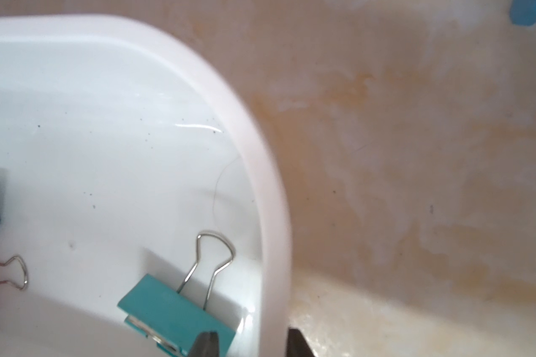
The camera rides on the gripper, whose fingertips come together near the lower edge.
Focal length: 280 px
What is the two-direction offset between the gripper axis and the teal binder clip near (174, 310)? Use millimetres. Go 34 mm left and 22 mm down.
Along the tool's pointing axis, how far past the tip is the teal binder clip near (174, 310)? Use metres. Around 0.037 m forward.
